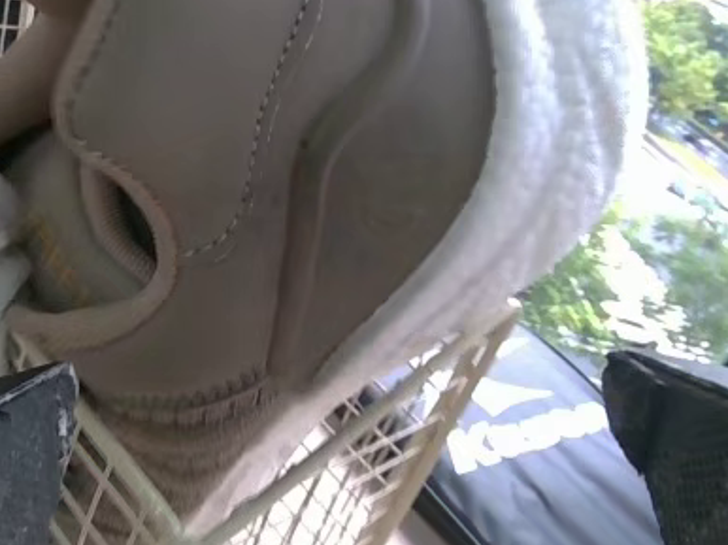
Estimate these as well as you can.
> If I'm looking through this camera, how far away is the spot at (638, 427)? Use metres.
0.096 m.
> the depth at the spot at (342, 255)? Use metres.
0.128 m.
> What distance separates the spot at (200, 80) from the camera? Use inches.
4.2 in.
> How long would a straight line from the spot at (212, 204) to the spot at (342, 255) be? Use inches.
1.0 in.
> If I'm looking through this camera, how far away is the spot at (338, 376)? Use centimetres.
14.0 cm.
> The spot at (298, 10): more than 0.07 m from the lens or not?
Yes.
